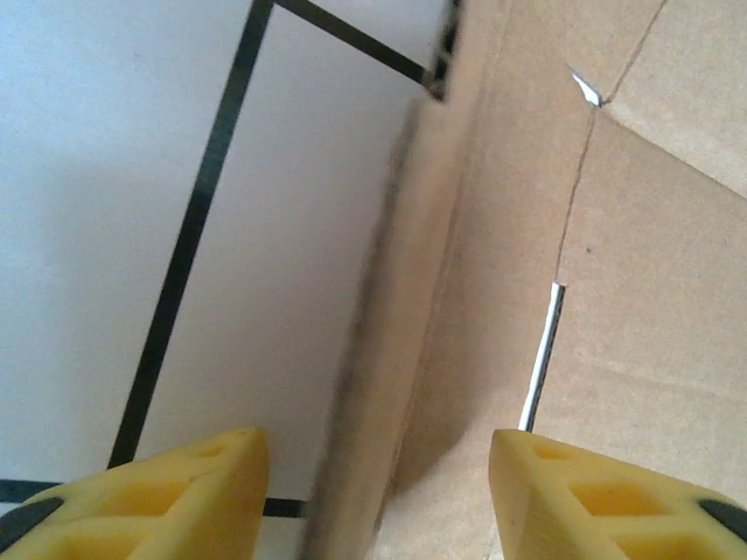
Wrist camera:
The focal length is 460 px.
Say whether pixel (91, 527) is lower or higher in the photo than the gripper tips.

Lower.

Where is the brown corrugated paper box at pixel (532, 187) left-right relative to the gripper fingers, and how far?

38 millimetres right.

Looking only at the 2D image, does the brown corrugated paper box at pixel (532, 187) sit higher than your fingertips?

Yes.

